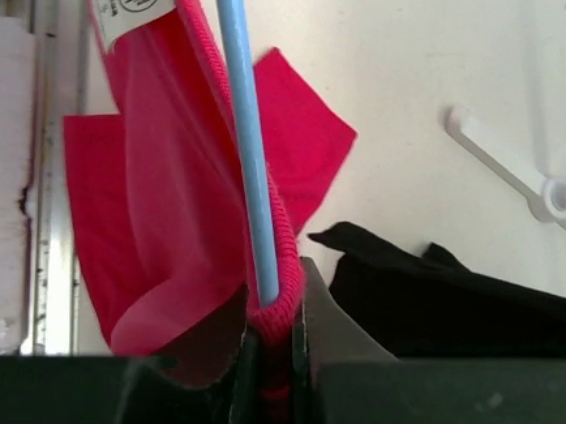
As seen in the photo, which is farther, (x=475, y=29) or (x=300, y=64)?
(x=475, y=29)

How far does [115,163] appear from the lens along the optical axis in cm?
47.5

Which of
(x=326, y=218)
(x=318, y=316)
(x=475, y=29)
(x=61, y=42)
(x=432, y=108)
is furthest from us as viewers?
(x=475, y=29)

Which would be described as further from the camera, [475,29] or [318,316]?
[475,29]

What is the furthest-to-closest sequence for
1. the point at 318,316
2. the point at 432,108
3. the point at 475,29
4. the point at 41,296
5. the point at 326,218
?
the point at 475,29 > the point at 432,108 > the point at 326,218 > the point at 41,296 > the point at 318,316

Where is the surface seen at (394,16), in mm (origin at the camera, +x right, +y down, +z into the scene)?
(135, -237, 609)

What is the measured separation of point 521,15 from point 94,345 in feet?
2.196

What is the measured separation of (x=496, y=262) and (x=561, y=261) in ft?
0.362

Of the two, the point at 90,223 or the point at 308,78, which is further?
the point at 308,78

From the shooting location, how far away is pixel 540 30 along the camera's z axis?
0.693m

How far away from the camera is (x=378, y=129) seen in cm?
58.1

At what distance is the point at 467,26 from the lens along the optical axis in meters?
0.648

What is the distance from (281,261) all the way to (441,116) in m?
0.560

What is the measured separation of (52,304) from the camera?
0.448 m

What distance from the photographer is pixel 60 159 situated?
466 mm

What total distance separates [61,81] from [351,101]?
0.296 metres

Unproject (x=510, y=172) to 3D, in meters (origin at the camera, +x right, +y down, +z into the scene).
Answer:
(0.283, -0.049, 0.619)

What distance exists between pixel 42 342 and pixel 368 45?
456 millimetres

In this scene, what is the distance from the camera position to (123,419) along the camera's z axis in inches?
1.24

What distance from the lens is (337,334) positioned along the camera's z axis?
3.38 inches

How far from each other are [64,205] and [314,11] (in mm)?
337

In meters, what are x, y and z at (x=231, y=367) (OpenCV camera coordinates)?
(-0.007, 0.021, 0.070)

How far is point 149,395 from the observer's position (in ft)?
0.118
